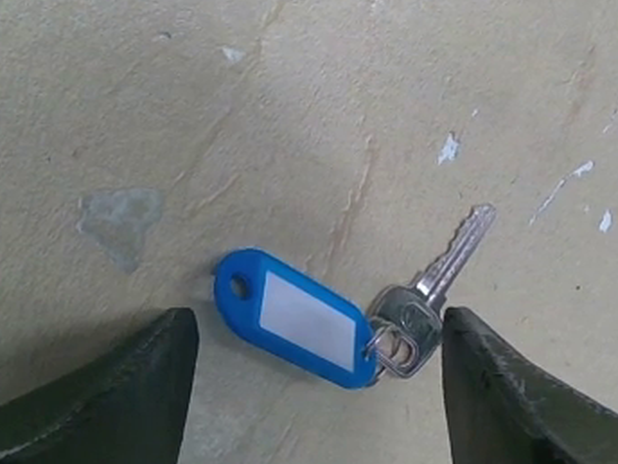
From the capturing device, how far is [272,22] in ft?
0.494

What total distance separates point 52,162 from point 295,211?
0.177 feet

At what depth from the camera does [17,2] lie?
0.127 metres

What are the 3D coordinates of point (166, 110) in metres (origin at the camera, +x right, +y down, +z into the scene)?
(-0.029, -0.025, 0.144)

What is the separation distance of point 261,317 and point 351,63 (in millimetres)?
62

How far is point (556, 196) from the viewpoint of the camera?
20.4 cm

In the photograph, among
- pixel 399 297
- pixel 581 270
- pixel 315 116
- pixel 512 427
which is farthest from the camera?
pixel 581 270

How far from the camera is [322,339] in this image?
163mm

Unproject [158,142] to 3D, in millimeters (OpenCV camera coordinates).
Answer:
(-30, -18, 145)

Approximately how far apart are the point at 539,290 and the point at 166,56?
0.131m

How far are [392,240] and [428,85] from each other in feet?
0.132

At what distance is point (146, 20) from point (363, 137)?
0.057 m

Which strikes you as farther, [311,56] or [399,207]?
[399,207]

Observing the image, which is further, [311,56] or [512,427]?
[311,56]

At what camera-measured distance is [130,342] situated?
123mm

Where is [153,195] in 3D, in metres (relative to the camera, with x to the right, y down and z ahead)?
(-0.032, -0.008, 0.147)

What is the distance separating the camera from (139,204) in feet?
0.478

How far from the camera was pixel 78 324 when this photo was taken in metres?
0.145

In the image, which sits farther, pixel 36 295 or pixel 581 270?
pixel 581 270

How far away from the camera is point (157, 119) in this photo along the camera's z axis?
143 millimetres

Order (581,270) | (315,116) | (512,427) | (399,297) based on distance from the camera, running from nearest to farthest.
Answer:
(512,427) → (315,116) → (399,297) → (581,270)

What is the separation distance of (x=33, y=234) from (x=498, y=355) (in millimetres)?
89

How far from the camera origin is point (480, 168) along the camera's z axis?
188 mm
